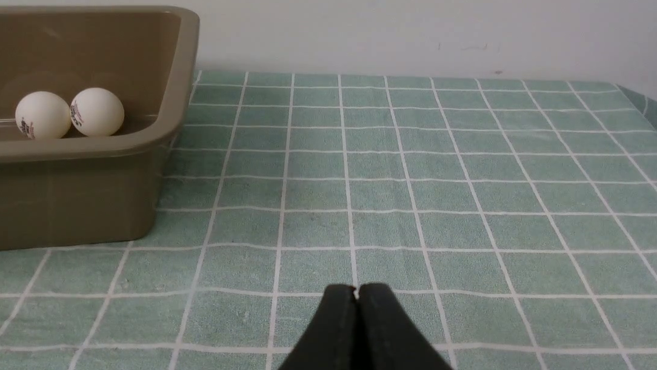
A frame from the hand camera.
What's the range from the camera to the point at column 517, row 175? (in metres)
roughly 0.436 metres

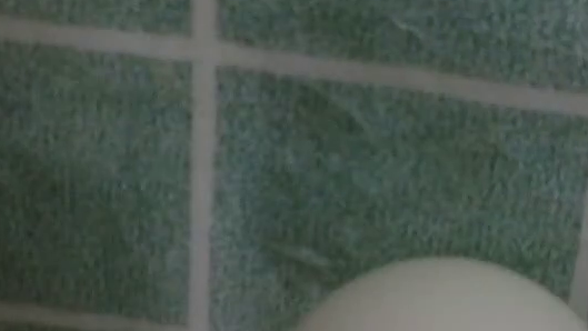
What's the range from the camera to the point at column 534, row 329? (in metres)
roughly 0.099 metres

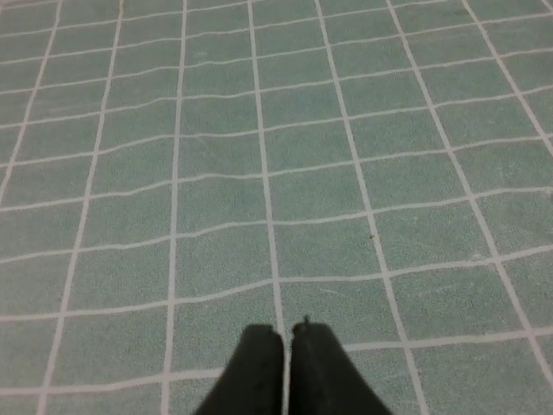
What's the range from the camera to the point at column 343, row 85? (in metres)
roughly 0.418 metres

